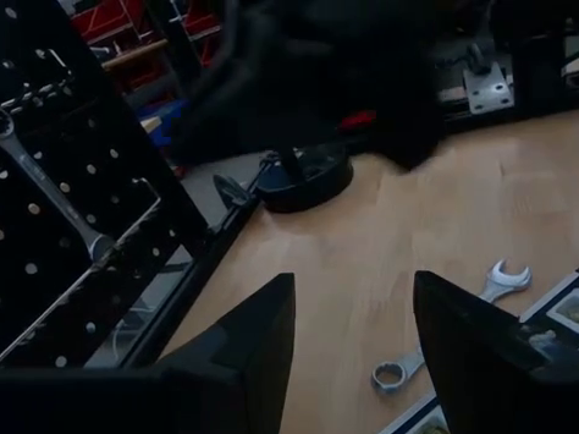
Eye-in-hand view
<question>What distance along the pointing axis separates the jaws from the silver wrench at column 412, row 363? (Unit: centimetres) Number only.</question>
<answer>11.6</answer>
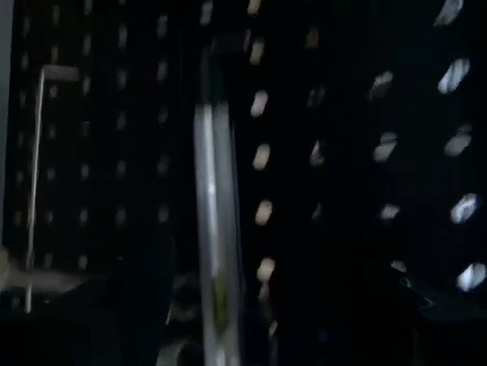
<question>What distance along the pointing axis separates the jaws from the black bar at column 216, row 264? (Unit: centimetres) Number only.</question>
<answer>2.4</answer>
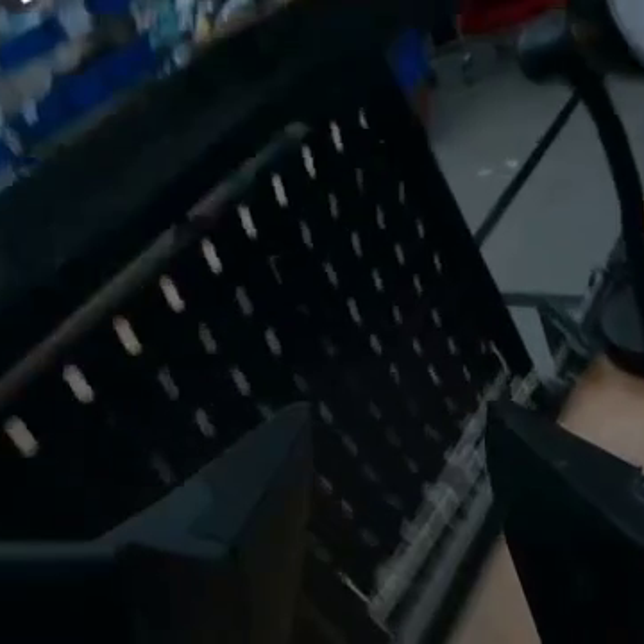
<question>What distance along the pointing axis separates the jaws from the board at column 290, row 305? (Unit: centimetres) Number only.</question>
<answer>23.1</answer>
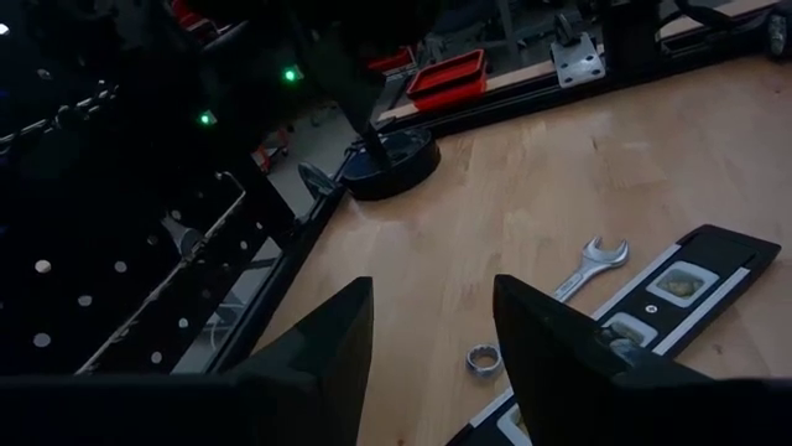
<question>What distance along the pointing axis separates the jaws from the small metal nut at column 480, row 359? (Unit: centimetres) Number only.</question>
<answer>11.7</answer>
